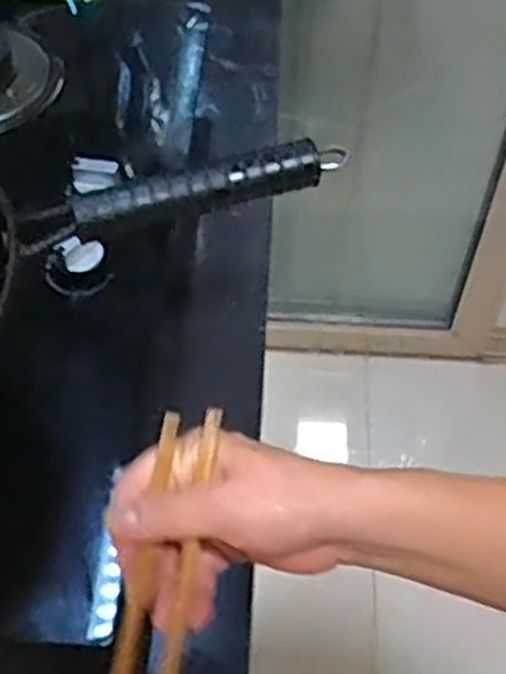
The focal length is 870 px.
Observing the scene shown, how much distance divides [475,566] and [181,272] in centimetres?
40.6

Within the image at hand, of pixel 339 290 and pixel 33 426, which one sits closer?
pixel 33 426

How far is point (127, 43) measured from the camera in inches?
47.28

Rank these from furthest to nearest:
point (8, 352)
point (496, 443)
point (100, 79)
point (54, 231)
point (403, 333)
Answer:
point (496, 443)
point (403, 333)
point (100, 79)
point (8, 352)
point (54, 231)

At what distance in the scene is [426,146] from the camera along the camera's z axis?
5.431 ft

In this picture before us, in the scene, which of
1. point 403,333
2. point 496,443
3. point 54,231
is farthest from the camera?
point 496,443

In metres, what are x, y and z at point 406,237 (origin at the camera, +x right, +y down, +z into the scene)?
(0.306, -0.198, 1.739)

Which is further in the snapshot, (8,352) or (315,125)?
(315,125)

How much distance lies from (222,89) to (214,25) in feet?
0.280

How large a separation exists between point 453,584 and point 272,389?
4.357 ft

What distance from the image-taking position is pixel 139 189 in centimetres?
51.9

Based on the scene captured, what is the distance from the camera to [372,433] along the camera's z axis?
6.001 ft

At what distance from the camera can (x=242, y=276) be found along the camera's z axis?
2.570 ft

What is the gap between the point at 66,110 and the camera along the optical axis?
0.925m

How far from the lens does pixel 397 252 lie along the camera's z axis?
173.2 cm

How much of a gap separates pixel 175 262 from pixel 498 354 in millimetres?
1081

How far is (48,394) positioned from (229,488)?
363mm

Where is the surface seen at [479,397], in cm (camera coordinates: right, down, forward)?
(45.5, 12.1, 174.7)

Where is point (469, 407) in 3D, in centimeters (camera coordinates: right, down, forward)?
(44.0, 14.3, 176.7)

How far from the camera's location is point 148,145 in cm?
125.4

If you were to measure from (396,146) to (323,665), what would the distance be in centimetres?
95.2

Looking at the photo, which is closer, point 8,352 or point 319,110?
point 8,352

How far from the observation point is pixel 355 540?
1.312 ft
